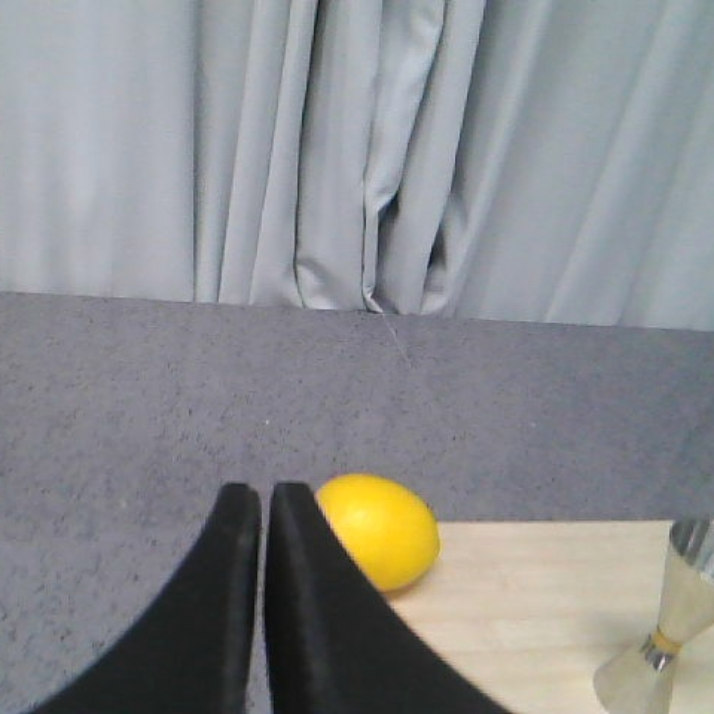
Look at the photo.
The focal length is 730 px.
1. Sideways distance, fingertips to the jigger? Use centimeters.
It's 22.8 cm to the right.
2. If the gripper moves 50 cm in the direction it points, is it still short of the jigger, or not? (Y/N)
N
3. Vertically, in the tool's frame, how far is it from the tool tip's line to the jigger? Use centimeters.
Target offset 17.1 cm down.
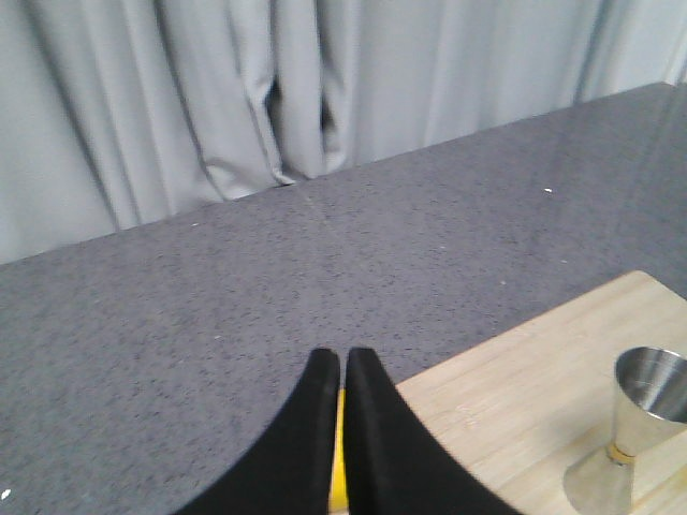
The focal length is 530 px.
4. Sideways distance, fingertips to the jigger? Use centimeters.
It's 16.6 cm to the right.
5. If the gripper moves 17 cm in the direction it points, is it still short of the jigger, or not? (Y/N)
N
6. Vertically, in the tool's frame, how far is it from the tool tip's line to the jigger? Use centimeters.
Target offset 11.5 cm down.
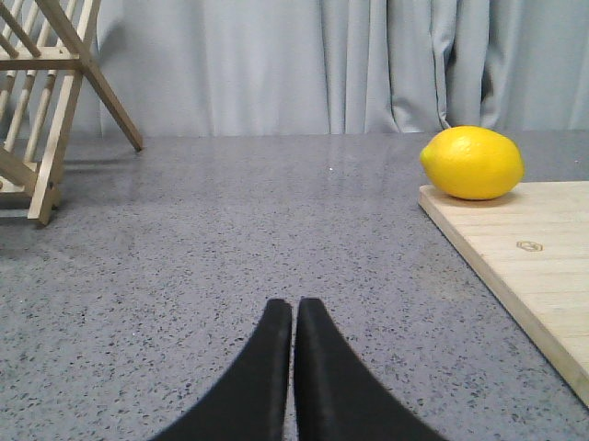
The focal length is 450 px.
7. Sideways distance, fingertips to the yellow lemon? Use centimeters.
It's 15.1 cm to the right.
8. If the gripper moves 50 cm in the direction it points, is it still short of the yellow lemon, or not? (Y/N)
N
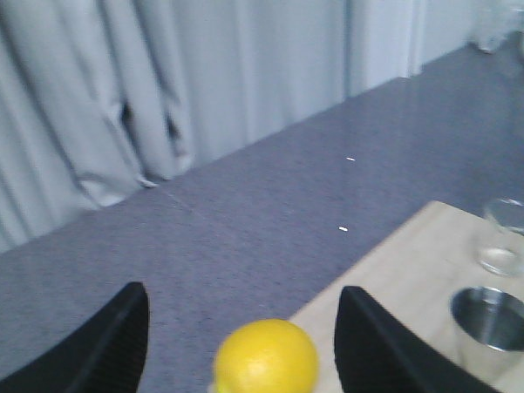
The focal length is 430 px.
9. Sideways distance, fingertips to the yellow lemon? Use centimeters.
It's 1.7 cm to the right.
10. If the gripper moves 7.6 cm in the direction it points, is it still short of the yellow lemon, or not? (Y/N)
Y
